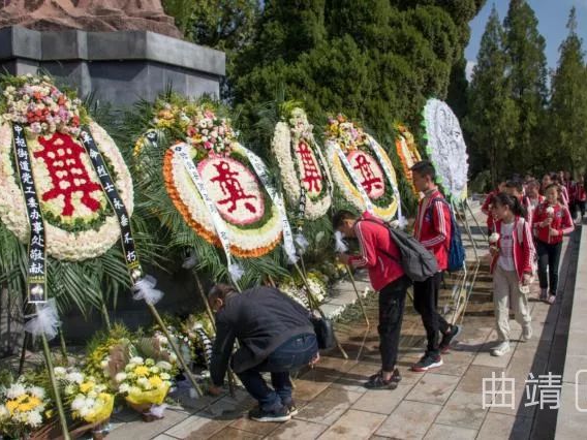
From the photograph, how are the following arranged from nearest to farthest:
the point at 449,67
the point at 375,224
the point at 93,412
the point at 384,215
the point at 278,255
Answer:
1. the point at 93,412
2. the point at 375,224
3. the point at 278,255
4. the point at 384,215
5. the point at 449,67

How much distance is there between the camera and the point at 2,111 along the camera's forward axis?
12.7ft

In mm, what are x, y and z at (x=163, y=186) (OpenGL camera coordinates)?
(-1018, 264, -4586)

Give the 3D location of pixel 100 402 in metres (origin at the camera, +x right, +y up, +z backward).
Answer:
(-1.20, -1.14, -3.66)

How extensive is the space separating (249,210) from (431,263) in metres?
1.67

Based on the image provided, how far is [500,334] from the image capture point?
512 centimetres

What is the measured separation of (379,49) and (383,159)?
4.24 meters

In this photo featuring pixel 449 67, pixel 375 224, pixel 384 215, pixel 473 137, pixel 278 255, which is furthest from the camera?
pixel 473 137

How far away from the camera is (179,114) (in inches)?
196

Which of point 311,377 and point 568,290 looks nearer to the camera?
point 311,377

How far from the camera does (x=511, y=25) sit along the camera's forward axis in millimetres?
26910

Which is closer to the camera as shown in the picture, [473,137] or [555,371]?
[555,371]

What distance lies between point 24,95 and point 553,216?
575 centimetres

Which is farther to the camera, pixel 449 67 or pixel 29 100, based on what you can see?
pixel 449 67

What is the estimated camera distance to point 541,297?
23.0ft

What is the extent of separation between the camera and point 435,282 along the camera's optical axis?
4785mm

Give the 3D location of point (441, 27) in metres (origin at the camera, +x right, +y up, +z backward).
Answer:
(3.00, 3.90, -11.66)

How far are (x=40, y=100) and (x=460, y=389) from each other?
3.66 m

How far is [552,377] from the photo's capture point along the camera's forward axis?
4459 millimetres

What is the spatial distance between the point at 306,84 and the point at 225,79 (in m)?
5.84

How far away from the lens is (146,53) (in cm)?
535

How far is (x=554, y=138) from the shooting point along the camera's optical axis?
2606 cm

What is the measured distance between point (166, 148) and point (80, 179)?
88 centimetres
